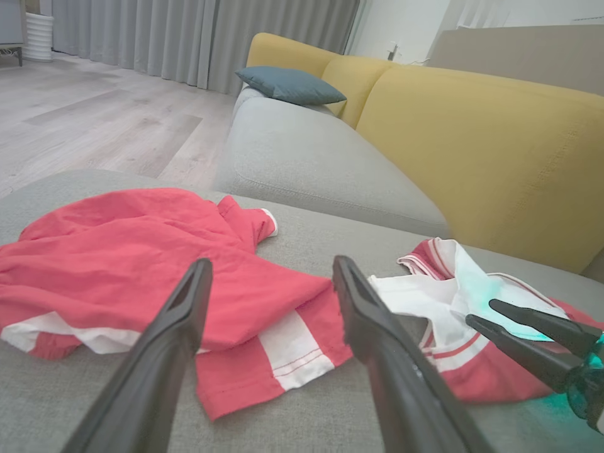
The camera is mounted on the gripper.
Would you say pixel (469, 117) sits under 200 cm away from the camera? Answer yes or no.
yes
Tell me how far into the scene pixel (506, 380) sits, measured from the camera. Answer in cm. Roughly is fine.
25 cm
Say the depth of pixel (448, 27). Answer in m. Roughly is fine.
1.67 m
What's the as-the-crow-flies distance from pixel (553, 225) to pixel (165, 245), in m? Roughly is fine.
0.78 m
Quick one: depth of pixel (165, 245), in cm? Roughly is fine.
24 cm
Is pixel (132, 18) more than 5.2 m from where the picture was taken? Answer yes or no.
no
